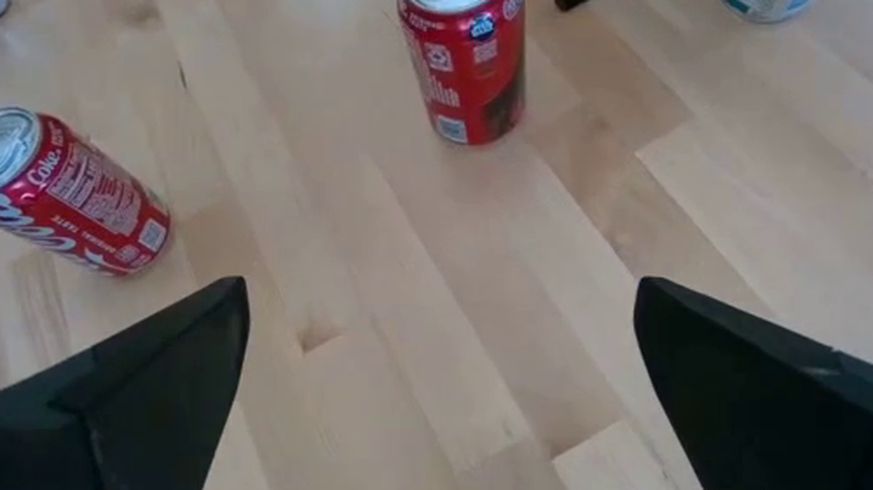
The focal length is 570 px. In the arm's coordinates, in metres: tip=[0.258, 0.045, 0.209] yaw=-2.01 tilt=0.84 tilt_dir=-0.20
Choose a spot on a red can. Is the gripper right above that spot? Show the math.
Red can: pixel (30, 176)
Where the gripper would land: (524, 419)
Gap right in the picture: about -0.223 m
Gap up in the picture: about 0.106 m
Picture right, in the arm's axes = (cos(yaw), sin(yaw)) = (cos(-2.01), sin(-2.01)) = (-0.425, -0.905)
Picture up, in the arm's axes = (-sin(yaw), cos(yaw)) = (0.905, -0.425)
Move = gap right * picture right + gap up * picture up = -0.223 * (-0.425, -0.905) + 0.106 * (0.905, -0.425) = (0.191, 0.157) m
New position = tip + move = (0.258, 0.045) + (0.191, 0.157) = (0.449, 0.202) m
Length of the move = sqrt(0.191^2 + 0.157^2) = 0.247 m
Lined up (within 0.02 m)? 0.247 >= 0.02, so no
